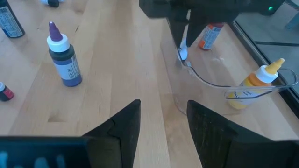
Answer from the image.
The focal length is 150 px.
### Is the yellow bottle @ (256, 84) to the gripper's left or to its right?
Right, as far as I can tell.

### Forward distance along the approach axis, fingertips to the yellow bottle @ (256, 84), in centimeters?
Estimated 13.6 cm.

